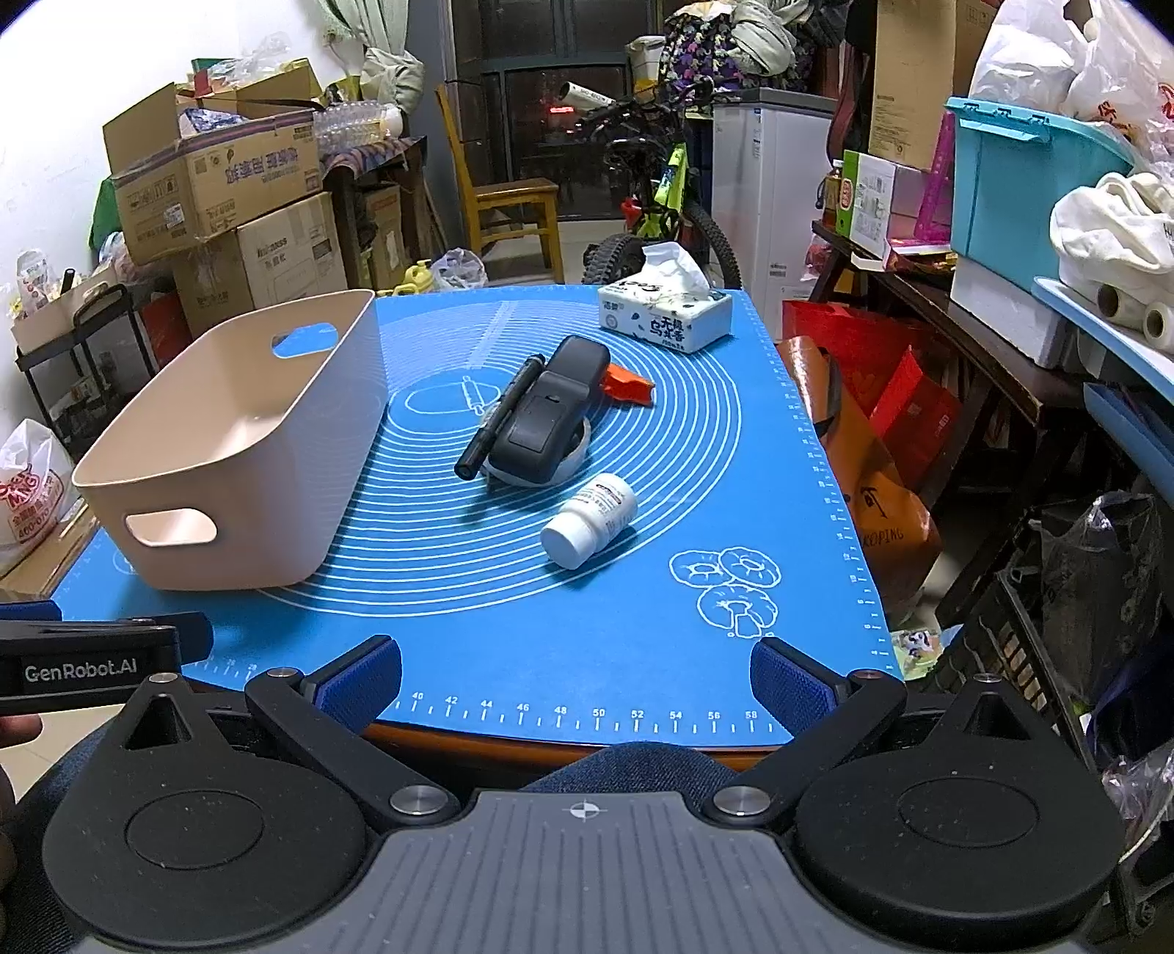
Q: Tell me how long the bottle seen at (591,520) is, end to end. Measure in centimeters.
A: 6.8cm
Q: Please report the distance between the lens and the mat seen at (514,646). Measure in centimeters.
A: 30.2cm
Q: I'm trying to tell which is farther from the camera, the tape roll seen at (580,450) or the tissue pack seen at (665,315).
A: the tissue pack
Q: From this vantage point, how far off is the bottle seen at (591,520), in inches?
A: 13.1in
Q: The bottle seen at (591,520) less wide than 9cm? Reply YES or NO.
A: YES
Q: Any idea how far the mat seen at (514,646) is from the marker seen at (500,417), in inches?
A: 6.9in
